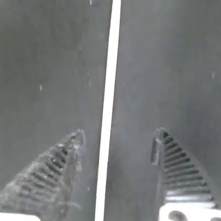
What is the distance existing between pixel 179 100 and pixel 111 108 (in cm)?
4.9

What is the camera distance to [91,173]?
0.560ft

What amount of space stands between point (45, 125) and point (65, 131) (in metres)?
0.014

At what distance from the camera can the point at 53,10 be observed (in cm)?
14.7

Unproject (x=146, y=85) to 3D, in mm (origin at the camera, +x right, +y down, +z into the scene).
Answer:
(24, -17, 166)

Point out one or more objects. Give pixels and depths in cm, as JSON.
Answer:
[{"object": "single chopstick", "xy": [107, 89], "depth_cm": 16.2}]

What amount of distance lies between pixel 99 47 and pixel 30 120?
6.6 cm

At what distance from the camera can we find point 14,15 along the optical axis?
5.68 inches

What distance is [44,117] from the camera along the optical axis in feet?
0.521

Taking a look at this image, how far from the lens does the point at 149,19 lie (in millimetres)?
157

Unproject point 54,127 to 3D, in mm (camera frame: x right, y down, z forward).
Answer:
(-37, 11, 161)

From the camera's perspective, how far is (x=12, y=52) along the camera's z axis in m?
0.148

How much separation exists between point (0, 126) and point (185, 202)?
0.398ft

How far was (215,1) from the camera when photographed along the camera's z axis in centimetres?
16.2

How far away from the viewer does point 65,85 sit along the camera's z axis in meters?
0.157
